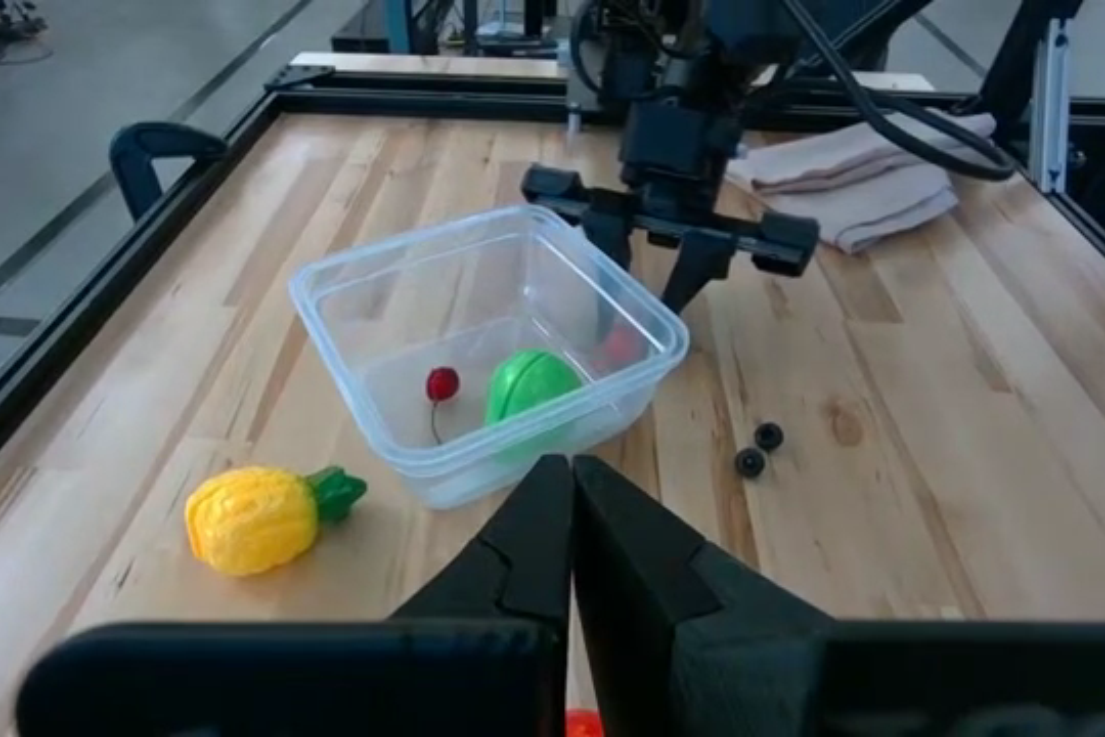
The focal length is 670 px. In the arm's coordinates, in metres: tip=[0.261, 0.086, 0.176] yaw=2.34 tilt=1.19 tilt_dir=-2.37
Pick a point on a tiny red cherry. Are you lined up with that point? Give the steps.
Tiny red cherry: at (445, 381)
Going straight down, the gripper lands: below the image
Gap right in the image ≈ -0.056 m
Gap up in the image ≈ 0.217 m
Image right, in the arm's axes = (cos(yaw), sin(yaw)) = (cos(2.34), sin(2.34)) = (-0.696, 0.718)
Image up, in the arm's axes = (-sin(yaw), cos(yaw)) = (-0.718, -0.696)
Move = gap right × image right + gap up × image up = -0.056 × (-0.696, 0.718) + 0.217 × (-0.718, -0.696) = (-0.117, -0.191) m
Goal = tip + move = (0.261, 0.086) + (-0.117, -0.191) = (0.144, -0.105) m
Length of the move = √((-0.117)² + (-0.191)²) = 0.224 m
Lined up (within 0.02 m)? 0.224 ≥ 0.02, so no
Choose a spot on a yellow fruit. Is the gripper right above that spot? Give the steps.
Yellow fruit: at (258, 508)
Going straight down, the gripper lands: below the image
Gap right in the image ≈ -0.126 m
Gap up in the image ≈ 0.108 m
Image right, in the arm's axes = (cos(yaw), sin(yaw)) = (cos(2.34), sin(2.34)) = (-0.696, 0.718)
Image up, in the arm's axes = (-sin(yaw), cos(yaw)) = (-0.718, -0.696)
Move = gap right × image right + gap up × image up = -0.126 × (-0.696, 0.718) + 0.108 × (-0.718, -0.696) = (0.010, -0.166) m
Goal = tip + move = (0.261, 0.086) + (0.010, -0.166) = (0.271, -0.080) m
Length of the move = √(0.010² + (-0.166)²) = 0.166 m
Lined up (within 0.02 m)? 0.166 ≥ 0.02, so no
